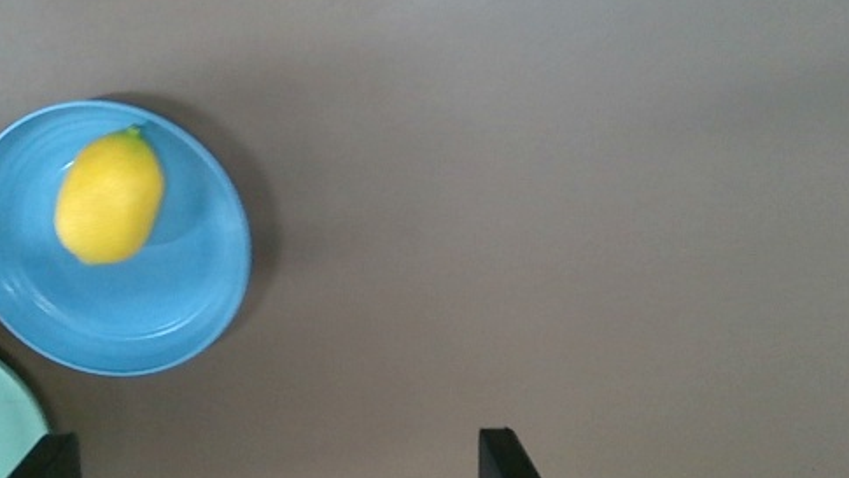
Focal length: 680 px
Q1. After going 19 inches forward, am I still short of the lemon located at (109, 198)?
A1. no

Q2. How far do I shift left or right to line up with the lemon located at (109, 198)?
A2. 5 inches left to line up with the lemon located at (109, 198).

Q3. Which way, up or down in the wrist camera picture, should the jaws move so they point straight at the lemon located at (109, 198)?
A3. Looks like up.

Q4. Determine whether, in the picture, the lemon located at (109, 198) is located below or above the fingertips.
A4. The lemon located at (109, 198) appears above the fingertips in the picture.

